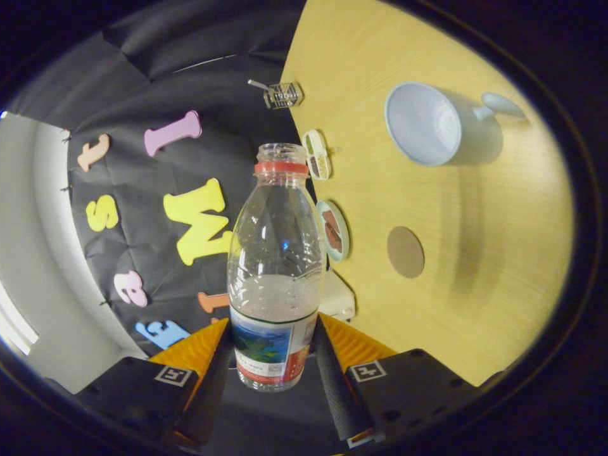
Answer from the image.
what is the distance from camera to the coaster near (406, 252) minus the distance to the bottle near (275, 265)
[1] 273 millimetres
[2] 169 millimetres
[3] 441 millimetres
[1]
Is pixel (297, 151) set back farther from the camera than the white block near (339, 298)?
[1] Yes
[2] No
[2]
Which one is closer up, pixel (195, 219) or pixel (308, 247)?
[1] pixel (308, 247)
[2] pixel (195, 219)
[1]
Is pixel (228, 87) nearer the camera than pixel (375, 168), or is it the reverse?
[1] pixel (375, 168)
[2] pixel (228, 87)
[1]
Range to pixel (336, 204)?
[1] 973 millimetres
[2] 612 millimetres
[2]
